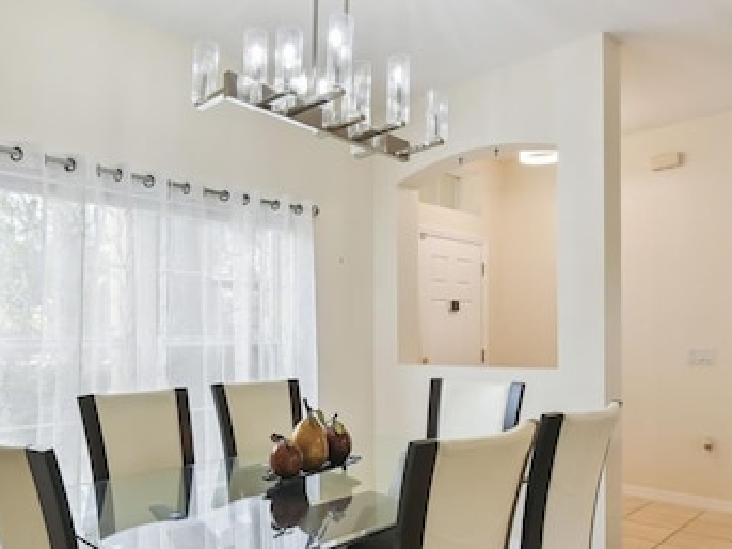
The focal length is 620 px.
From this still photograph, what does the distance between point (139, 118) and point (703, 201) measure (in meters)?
3.96

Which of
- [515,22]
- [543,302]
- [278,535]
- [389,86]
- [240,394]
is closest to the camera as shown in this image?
[278,535]

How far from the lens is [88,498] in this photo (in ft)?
6.65

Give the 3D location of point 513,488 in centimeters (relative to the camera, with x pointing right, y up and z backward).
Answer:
(34, -51, -147)

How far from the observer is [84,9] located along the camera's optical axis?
293 centimetres

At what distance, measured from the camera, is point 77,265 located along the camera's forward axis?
263 centimetres

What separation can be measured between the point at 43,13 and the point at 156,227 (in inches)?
41.0

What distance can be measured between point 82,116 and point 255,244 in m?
1.08

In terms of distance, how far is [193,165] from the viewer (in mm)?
3282

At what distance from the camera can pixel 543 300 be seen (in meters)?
5.78

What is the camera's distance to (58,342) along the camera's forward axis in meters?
2.55

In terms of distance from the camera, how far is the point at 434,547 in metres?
1.32

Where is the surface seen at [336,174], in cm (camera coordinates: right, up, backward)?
(-22, 65, -419)

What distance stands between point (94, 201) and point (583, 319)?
252 cm

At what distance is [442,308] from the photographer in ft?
16.6

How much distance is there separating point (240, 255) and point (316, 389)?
3.23ft

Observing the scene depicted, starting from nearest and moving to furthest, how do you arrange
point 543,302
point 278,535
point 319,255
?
1. point 278,535
2. point 319,255
3. point 543,302

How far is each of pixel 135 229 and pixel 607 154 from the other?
2.43m

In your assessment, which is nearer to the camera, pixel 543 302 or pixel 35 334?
pixel 35 334

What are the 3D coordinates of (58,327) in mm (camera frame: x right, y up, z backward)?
(-1324, -229, -2549)

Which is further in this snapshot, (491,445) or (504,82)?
(504,82)

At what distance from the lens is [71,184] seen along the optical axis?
8.78 feet

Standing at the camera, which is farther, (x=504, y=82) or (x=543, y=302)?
(x=543, y=302)
